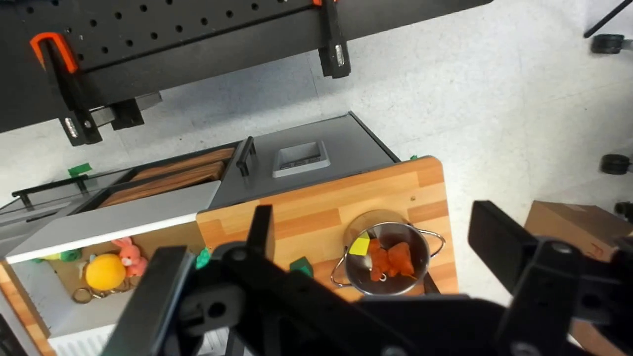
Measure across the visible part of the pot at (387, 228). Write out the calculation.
Real span ~ 14.0 cm
Edge pixels: (343, 237), (423, 277)
Span in the image = sqrt((423 - 343)**2 + (277 - 237)**2) = 89 px
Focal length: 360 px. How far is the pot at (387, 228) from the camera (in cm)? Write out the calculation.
Distance = focal length * real span / span in the image = 360 * 14.0 / 89 = 56.6 cm
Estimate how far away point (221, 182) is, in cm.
71.0
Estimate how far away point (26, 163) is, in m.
1.082
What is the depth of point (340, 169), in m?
0.607
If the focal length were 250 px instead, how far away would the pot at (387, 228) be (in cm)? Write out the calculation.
Distance = focal length * real span / span in the image = 250 * 14.0 / 89 = 39.3 cm
